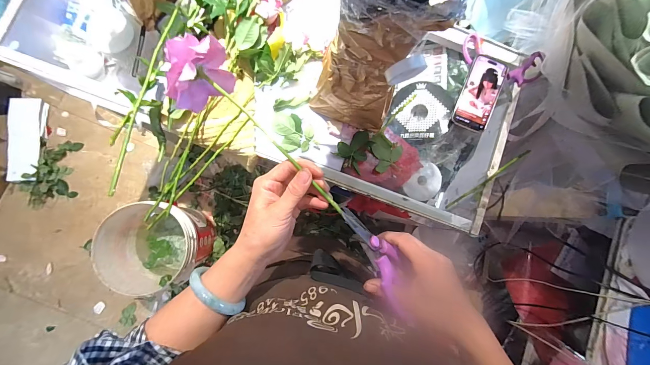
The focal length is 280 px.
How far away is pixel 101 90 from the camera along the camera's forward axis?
676mm

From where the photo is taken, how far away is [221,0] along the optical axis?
1.591 feet

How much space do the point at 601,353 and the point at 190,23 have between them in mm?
1028

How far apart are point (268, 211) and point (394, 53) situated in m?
0.24

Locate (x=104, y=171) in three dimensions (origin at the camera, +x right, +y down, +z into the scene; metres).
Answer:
(-0.979, -0.050, 1.244)

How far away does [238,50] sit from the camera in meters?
0.49

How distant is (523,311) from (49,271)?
5.692 ft

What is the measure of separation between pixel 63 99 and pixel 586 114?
1801 mm

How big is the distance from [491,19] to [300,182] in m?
1.10

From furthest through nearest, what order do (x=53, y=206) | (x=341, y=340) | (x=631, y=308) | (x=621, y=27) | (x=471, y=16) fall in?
(x=53, y=206)
(x=471, y=16)
(x=631, y=308)
(x=621, y=27)
(x=341, y=340)

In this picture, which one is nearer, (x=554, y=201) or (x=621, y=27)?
(x=621, y=27)

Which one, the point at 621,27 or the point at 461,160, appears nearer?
the point at 621,27

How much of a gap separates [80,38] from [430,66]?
80.1 cm

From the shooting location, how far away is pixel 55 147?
3.986 ft

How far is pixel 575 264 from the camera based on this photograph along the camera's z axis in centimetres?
73.7

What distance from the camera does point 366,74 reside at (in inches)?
16.33

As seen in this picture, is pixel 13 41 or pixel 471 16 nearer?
pixel 13 41

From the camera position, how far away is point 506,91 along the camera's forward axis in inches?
23.76

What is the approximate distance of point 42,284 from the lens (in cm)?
116.5

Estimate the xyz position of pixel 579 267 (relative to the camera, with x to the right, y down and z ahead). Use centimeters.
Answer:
(65.8, 22.0, 72.4)

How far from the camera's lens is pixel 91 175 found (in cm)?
123.5

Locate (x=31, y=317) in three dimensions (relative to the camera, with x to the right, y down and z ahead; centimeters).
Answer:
(-121.5, 56.1, 116.0)

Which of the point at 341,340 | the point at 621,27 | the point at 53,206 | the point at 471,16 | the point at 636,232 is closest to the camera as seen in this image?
the point at 341,340
